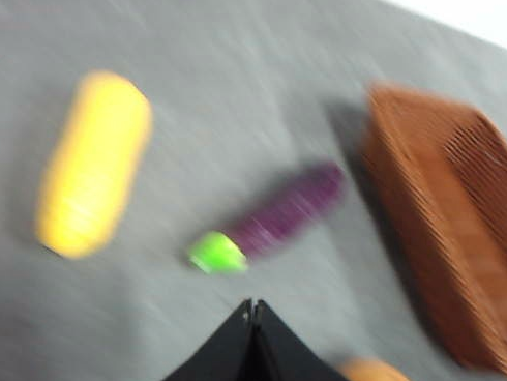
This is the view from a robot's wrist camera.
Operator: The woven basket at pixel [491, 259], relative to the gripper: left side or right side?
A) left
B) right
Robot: B
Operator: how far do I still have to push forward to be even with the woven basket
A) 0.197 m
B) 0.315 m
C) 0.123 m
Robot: B
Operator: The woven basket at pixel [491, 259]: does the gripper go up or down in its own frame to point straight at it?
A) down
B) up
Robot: A
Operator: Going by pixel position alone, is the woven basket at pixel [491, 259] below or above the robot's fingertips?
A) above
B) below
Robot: A
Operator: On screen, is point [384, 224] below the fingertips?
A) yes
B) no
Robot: B
